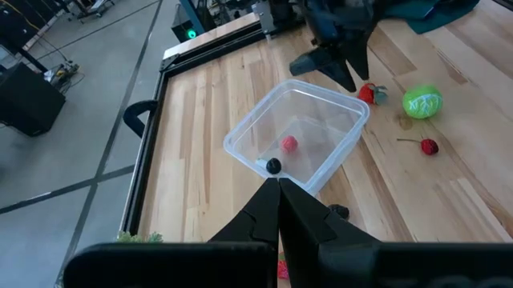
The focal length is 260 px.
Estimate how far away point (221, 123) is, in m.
0.54
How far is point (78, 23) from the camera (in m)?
4.87
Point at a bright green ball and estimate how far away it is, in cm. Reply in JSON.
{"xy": [422, 101], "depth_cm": 35.7}
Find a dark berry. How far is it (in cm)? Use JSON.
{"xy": [273, 166], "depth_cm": 40.0}
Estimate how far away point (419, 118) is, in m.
0.38
